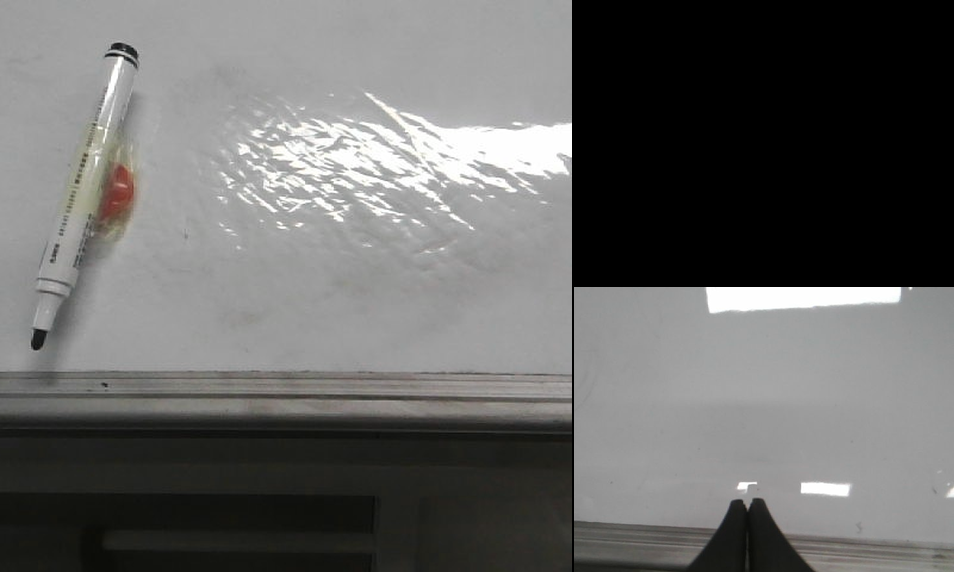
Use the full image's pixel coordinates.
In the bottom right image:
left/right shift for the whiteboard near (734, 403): 0.8 cm left
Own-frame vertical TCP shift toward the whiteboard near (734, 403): up
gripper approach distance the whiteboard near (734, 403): 6.5 cm
